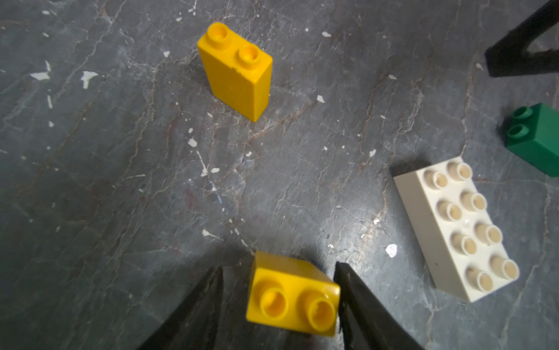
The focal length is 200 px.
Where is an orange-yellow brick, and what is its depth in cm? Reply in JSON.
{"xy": [293, 295], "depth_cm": 6.8}
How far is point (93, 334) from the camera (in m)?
0.088
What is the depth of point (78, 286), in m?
0.091
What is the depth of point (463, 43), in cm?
15.7
